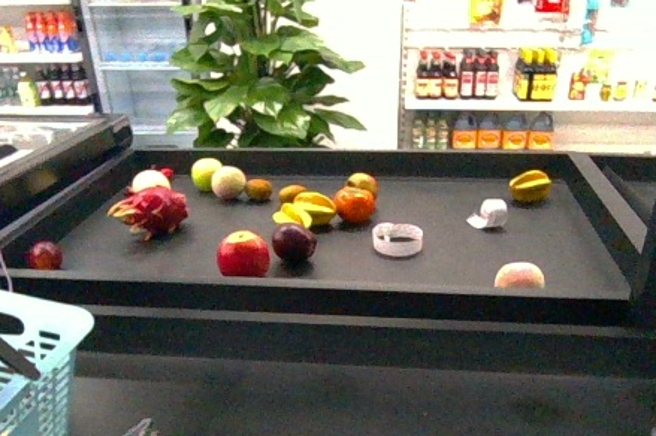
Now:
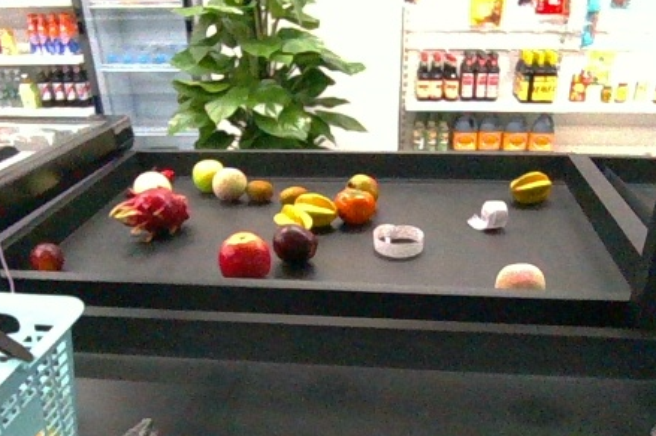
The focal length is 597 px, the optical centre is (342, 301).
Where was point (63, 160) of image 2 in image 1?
[61, 158]
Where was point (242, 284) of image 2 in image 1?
[242, 283]
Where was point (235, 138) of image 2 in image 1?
[234, 136]
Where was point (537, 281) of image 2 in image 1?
[536, 280]
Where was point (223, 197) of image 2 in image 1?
[222, 196]
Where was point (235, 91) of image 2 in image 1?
[234, 90]
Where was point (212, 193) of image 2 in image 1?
[211, 191]
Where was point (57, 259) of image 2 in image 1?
[55, 257]
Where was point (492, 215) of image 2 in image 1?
[491, 214]
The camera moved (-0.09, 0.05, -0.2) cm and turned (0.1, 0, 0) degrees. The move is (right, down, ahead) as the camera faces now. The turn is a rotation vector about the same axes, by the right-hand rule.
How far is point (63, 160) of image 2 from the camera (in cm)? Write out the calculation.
Same point in image 1: (61, 158)
Lens distortion: small
Corrected for the turn = (61, 158) rotated by (-0.1, 0, 0) degrees = (61, 159)
Disparity in x = 61 − 63 = -2 px, too small to triangulate
Depth ≈ 127.7 cm
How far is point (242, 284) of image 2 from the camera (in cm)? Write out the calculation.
Same point in image 1: (242, 283)
Lens distortion: small
Corrected for the turn = (242, 283) rotated by (-0.1, 0, 0) degrees = (242, 284)
Disparity in x = 242 − 242 = 0 px, too small to triangulate
Depth ≈ 89.0 cm
